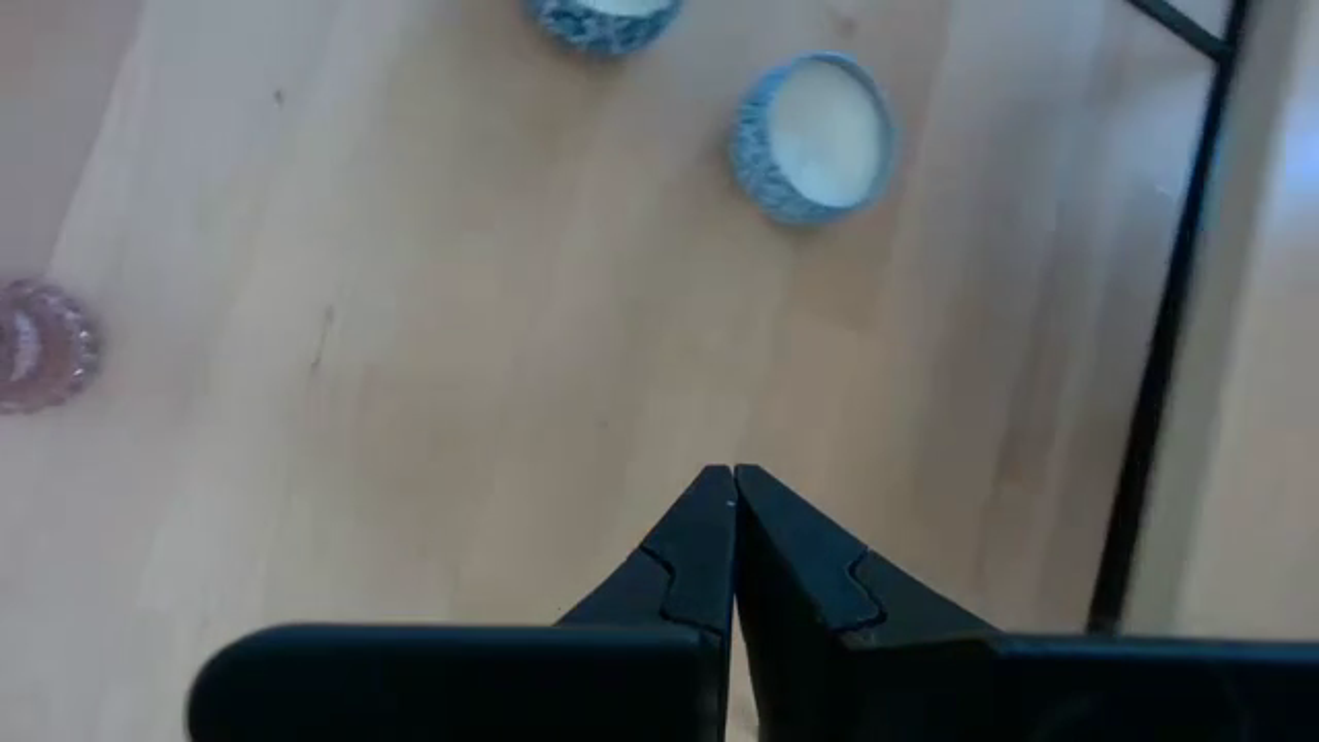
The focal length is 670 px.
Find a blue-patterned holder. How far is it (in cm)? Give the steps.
Pixel: (763, 178)
Edge pixels: (734, 173), (888, 109)
Apparent size = sqrt((888 - 734)^2 + (173 - 109)^2) = 167 px
Real size ≈ 6.7 cm
Depth = focal length * real size / apparent size = 670 * 6.7 / 167 = 26.9 cm
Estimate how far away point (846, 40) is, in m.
0.291
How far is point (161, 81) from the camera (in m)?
0.202
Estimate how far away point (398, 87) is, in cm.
22.6
